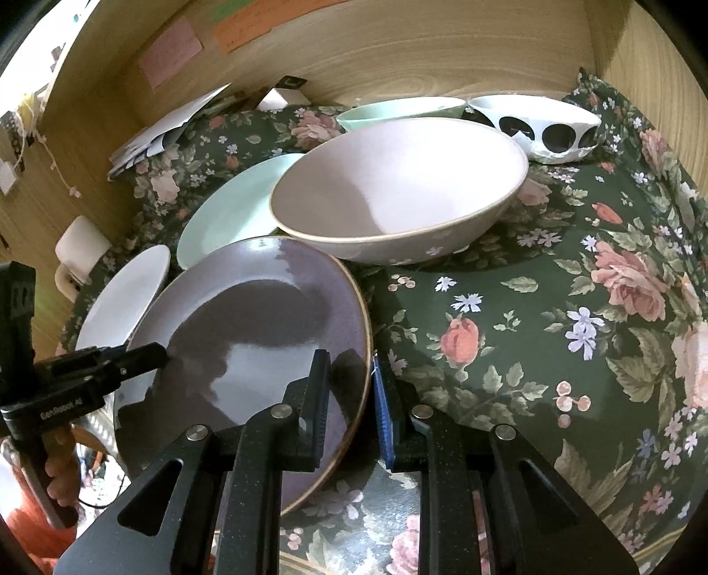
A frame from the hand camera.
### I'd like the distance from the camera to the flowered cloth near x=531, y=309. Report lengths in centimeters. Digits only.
10.7

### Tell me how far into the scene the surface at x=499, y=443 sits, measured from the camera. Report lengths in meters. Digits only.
0.057

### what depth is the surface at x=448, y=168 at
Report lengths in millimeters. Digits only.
177

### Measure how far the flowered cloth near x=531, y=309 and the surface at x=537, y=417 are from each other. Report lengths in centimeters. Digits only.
5.1

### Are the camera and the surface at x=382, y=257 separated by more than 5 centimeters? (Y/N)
Y

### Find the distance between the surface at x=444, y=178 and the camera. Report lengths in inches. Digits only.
7.1

